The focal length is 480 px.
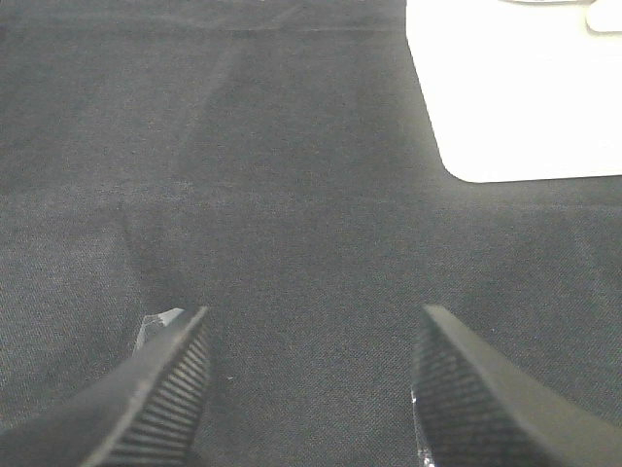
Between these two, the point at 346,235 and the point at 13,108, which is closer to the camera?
the point at 346,235

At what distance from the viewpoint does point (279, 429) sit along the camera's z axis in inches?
12.67

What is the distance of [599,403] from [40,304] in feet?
1.35

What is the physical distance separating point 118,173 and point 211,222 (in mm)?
119

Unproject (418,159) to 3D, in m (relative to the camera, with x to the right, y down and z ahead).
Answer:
(0.103, -0.055, 0.466)

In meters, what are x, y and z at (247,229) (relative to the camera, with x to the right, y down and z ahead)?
(-0.056, 0.011, 0.425)

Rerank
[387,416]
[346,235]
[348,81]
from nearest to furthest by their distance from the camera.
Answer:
[387,416], [346,235], [348,81]

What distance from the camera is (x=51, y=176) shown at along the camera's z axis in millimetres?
479

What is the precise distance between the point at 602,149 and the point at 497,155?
9.4cm

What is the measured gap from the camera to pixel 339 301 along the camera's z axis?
37.7cm

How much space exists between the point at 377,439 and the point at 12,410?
0.822 ft

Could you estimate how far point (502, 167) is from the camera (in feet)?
1.49

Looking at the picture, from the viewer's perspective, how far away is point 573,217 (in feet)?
1.36

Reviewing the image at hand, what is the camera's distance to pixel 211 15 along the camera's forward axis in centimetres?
64.8

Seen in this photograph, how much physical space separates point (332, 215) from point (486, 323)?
152 millimetres

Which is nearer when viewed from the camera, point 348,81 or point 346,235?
point 346,235

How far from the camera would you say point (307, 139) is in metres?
0.49

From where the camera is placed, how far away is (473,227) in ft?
1.35

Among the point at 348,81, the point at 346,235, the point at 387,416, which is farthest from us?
the point at 348,81

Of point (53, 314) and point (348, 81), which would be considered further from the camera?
point (348, 81)

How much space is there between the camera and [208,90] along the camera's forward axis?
0.55m

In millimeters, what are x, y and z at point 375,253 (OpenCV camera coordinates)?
(53, 30, 402)

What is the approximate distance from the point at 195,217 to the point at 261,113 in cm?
14.8
